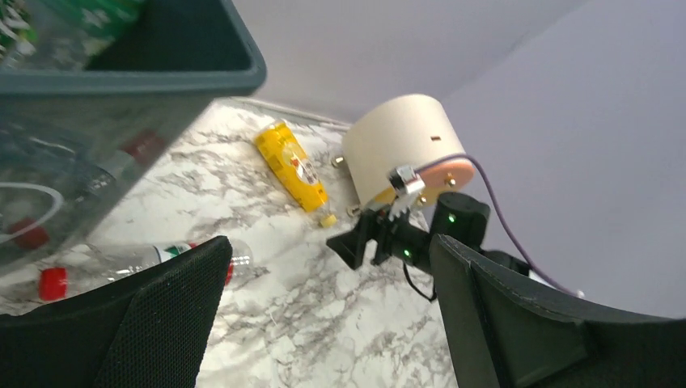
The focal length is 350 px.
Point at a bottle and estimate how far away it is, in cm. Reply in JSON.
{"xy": [281, 151], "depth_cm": 63.3}
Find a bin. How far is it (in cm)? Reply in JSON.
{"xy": [91, 121], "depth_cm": 17.1}
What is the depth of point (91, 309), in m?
0.074
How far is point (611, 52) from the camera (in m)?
0.753
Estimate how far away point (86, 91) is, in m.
0.136
